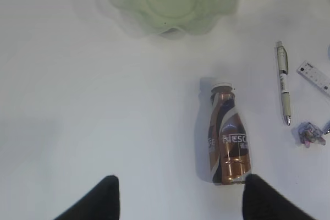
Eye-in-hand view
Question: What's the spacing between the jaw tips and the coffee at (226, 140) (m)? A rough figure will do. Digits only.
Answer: 0.27

